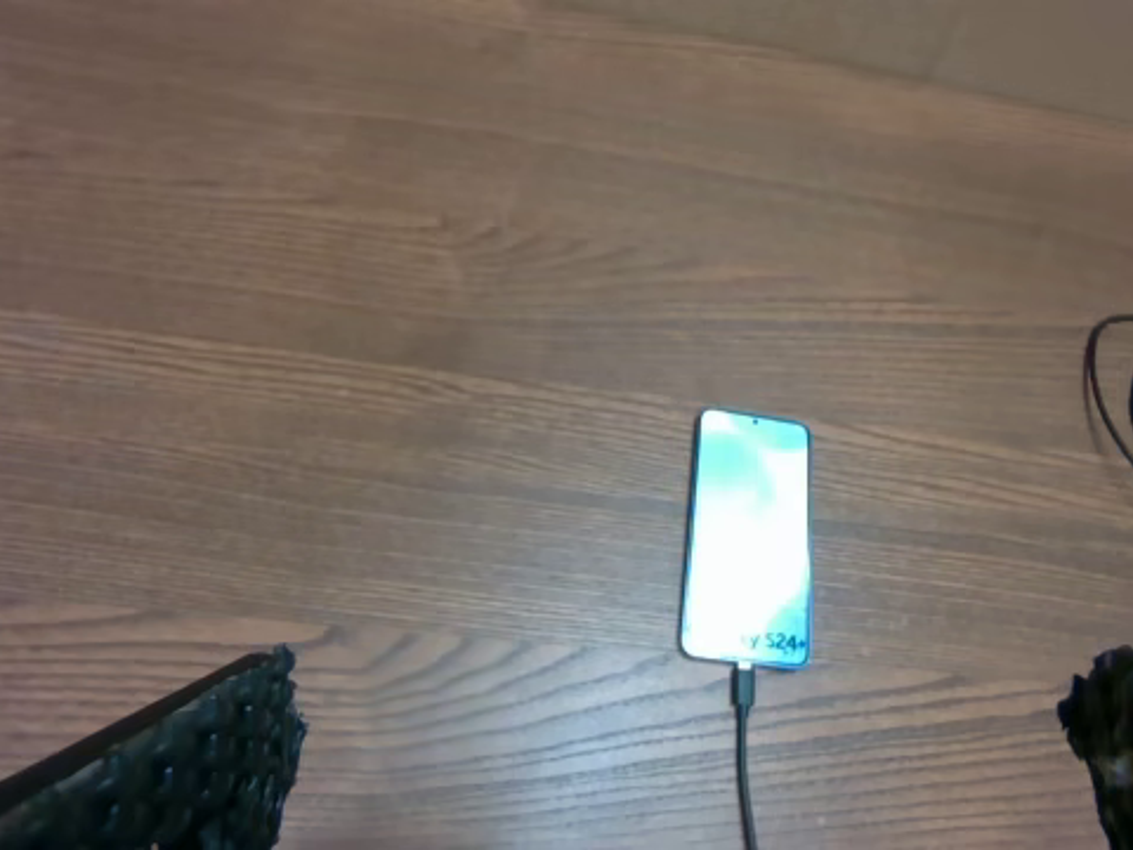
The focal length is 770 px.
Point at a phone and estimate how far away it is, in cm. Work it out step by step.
Pixel: (744, 617)
Edges: (743, 661), (762, 416)
Apparent span = sqrt((762 - 743)**2 + (661 - 416)**2) = 246 px
Real span ~ 15.6 cm
Distance from the camera = focal length * real span / apparent span = 770 * 15.6 / 246 = 48.8 cm
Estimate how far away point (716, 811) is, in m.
0.403
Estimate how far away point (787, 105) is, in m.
0.655
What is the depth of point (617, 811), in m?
0.394
